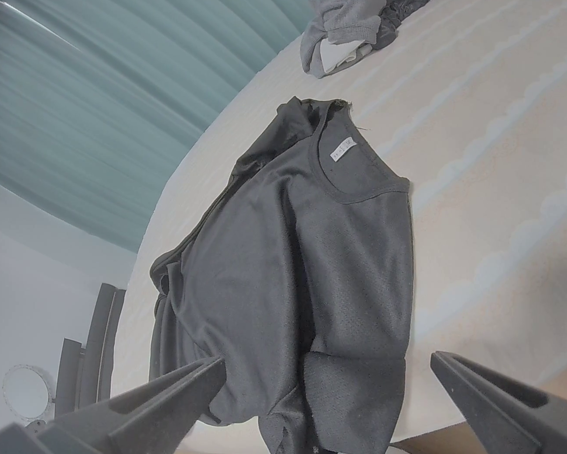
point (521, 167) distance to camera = 0.10 meters.
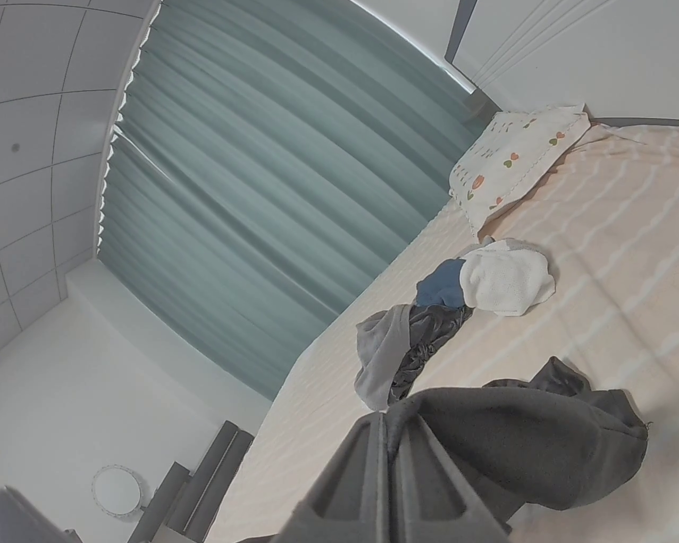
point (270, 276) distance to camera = 2.15 meters.
